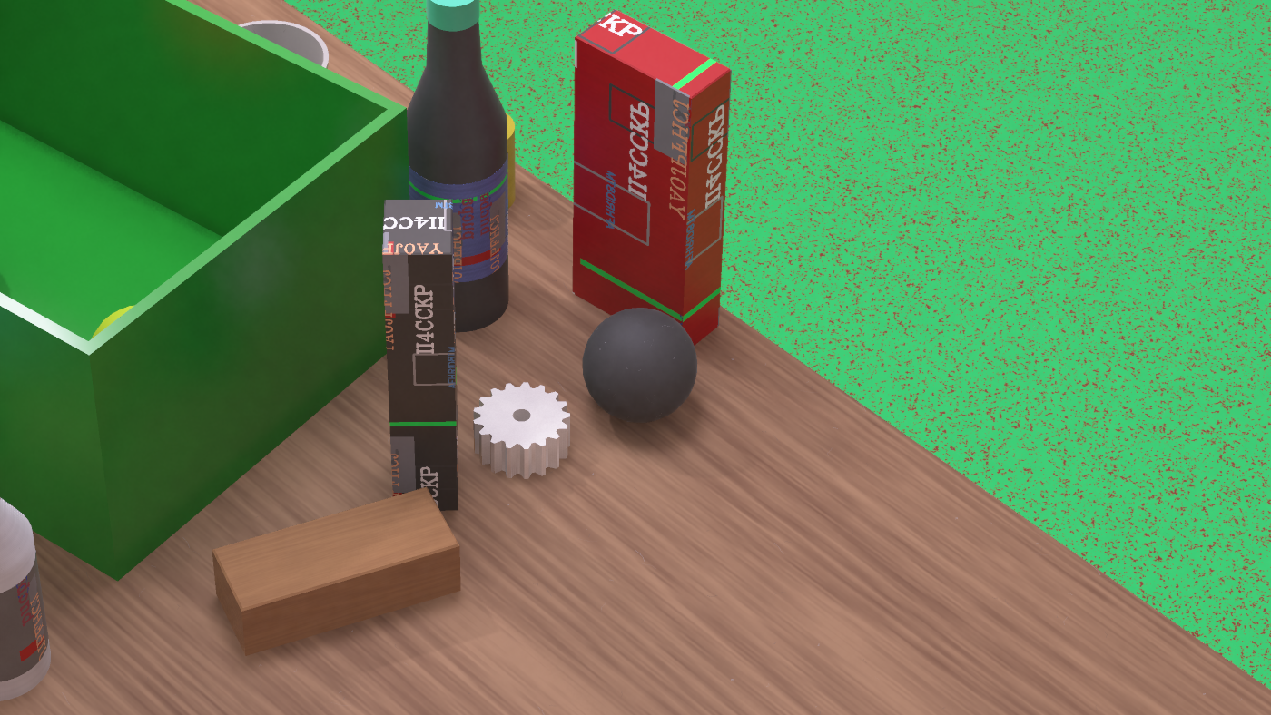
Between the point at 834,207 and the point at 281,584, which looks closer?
the point at 281,584

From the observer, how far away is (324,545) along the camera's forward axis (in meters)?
1.781

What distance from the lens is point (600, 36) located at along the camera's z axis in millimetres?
1860

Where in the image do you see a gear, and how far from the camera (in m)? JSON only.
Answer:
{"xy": [521, 430], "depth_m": 1.870}

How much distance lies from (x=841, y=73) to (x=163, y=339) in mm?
1782

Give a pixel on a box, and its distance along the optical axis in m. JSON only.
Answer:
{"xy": [421, 347], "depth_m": 1.769}

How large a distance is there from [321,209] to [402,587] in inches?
8.52

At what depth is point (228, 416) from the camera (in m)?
1.833

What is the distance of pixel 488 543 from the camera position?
183.7 centimetres

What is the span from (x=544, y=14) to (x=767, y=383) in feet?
5.327

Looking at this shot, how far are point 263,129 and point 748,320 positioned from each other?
126.7cm

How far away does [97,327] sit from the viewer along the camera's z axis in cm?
195.8

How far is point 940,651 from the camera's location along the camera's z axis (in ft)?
5.854

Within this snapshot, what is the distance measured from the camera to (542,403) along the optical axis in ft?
6.191

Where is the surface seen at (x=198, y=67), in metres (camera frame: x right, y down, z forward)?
(-0.259, -0.172, 1.938)

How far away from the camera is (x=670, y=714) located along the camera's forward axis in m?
1.747

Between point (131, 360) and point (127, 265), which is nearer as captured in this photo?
point (131, 360)

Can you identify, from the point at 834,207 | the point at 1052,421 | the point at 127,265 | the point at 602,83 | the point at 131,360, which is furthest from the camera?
the point at 834,207

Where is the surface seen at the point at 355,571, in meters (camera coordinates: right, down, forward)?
(-0.151, 0.115, 1.768)
